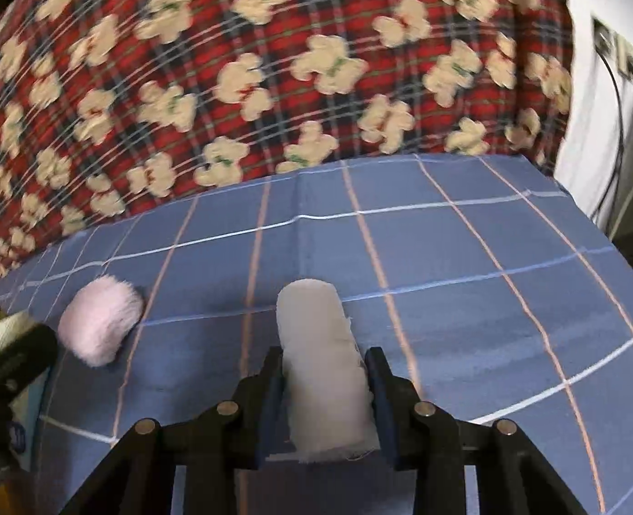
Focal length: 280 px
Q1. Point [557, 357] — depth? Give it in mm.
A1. about 111 millimetres

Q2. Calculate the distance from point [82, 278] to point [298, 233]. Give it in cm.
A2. about 26.3 centimetres

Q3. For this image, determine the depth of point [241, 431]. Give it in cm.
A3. about 6.7 centimetres

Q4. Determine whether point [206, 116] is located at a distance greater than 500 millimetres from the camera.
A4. nope

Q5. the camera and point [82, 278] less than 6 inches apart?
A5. nope

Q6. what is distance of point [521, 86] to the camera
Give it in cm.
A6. about 24.3 centimetres

